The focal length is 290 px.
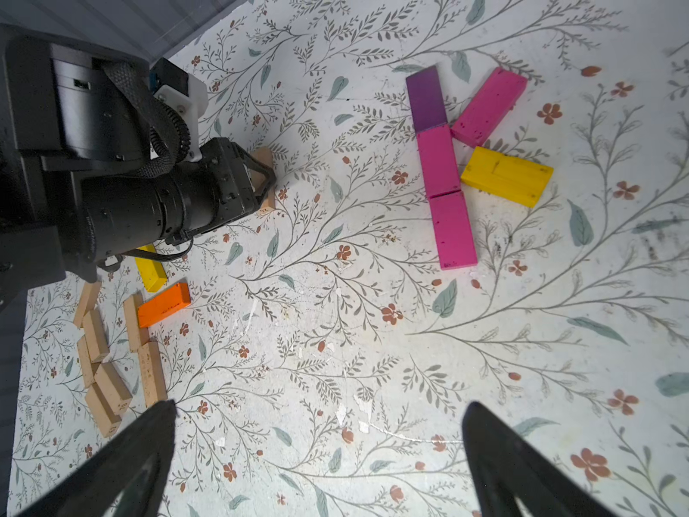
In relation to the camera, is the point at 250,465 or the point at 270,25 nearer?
the point at 250,465

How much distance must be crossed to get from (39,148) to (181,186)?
88 millimetres

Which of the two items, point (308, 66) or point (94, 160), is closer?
point (94, 160)

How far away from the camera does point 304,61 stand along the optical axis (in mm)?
363

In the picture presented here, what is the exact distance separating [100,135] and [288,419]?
28.3 cm

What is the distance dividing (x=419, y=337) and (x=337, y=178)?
0.177m

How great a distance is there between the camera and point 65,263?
159 millimetres

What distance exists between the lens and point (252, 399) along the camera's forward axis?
0.326 m

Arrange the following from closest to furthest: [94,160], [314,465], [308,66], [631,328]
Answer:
1. [94,160]
2. [631,328]
3. [314,465]
4. [308,66]

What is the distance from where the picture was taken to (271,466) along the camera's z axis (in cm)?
30.6

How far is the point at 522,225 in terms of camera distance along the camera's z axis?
10.08 inches

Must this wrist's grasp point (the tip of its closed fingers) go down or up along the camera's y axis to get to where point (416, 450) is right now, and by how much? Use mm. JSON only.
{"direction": "down", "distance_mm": 106}

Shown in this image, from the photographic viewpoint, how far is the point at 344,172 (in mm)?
322

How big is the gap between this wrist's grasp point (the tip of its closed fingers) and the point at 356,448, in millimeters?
218

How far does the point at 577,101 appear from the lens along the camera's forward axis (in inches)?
9.96

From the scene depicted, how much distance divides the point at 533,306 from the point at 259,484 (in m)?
0.314

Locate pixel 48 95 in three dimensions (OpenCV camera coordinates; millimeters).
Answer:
(-148, -76, 132)

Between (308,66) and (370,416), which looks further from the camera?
(308,66)

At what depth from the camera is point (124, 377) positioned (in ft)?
1.334

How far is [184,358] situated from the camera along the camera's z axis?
1.214 feet

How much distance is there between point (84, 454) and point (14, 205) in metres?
0.468

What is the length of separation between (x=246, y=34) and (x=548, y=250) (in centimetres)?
45.9

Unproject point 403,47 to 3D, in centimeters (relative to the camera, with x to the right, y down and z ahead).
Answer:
(6.3, -21.3, 31.6)

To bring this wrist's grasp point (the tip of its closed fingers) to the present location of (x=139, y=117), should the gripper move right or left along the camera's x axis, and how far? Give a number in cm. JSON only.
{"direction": "left", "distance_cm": 11.5}

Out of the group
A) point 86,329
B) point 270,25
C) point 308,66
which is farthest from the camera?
point 86,329

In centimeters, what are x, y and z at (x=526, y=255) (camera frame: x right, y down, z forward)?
(14.8, -0.3, 25.2)

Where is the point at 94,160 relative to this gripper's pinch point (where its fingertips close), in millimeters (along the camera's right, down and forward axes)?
(-133, -100, 55)
